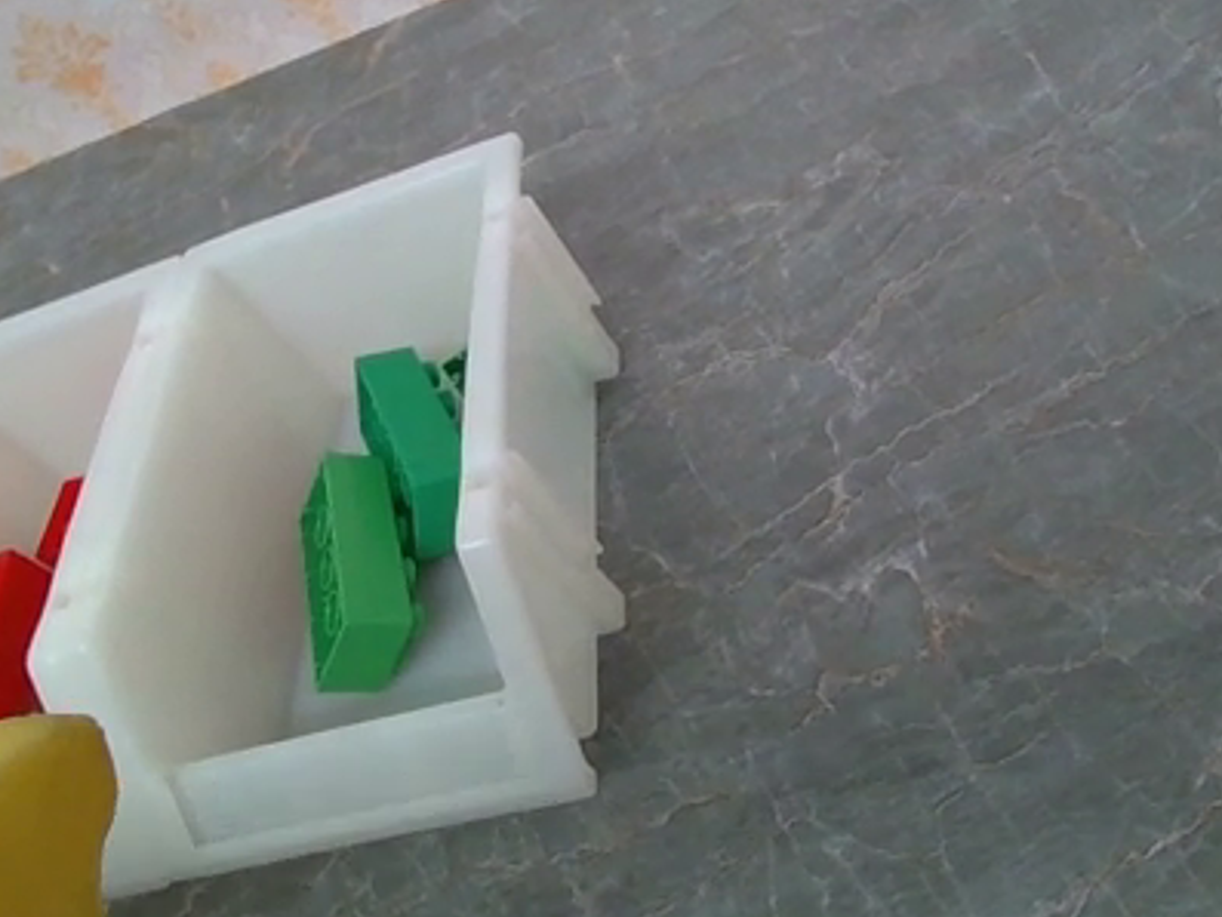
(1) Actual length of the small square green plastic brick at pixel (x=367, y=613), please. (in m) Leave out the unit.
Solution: 0.068
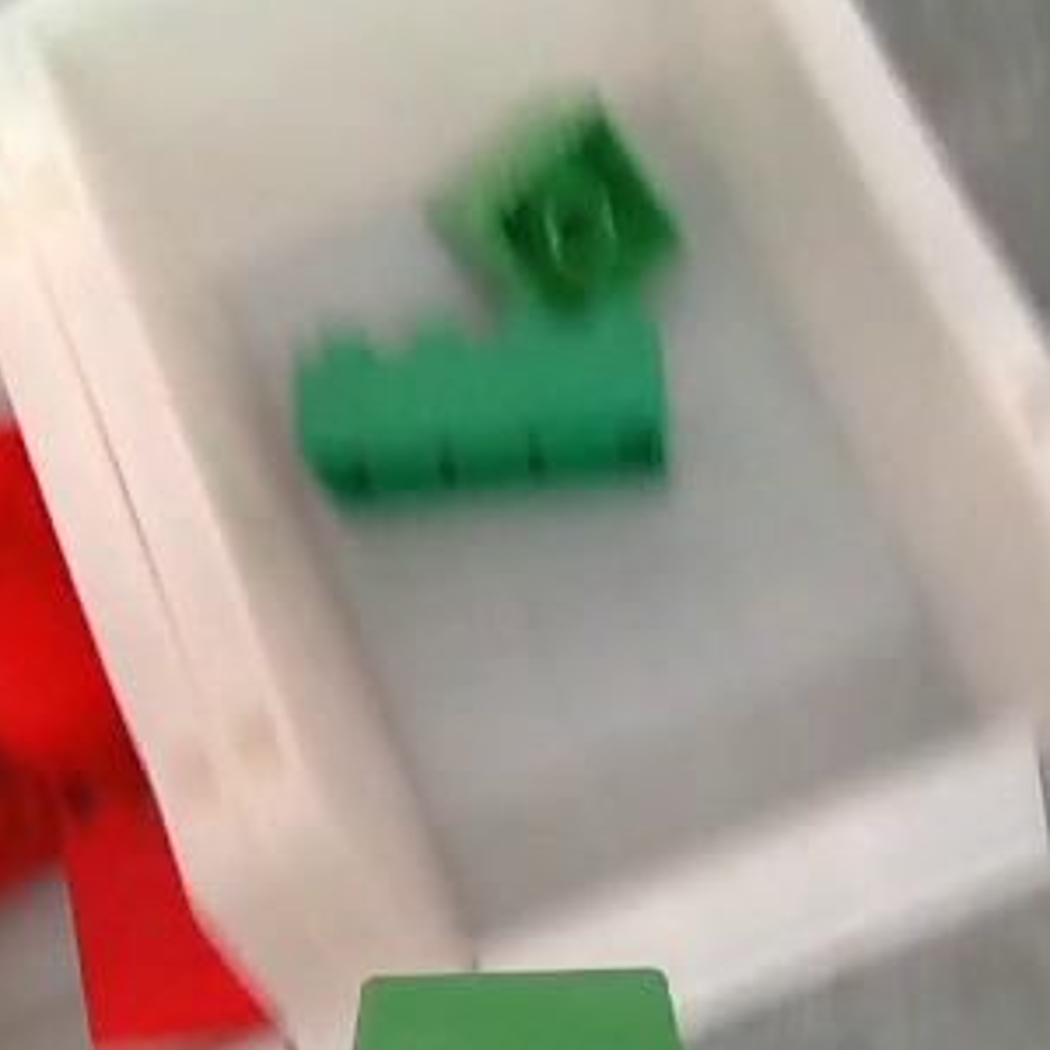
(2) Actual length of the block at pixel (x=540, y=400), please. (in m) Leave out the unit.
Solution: 0.062
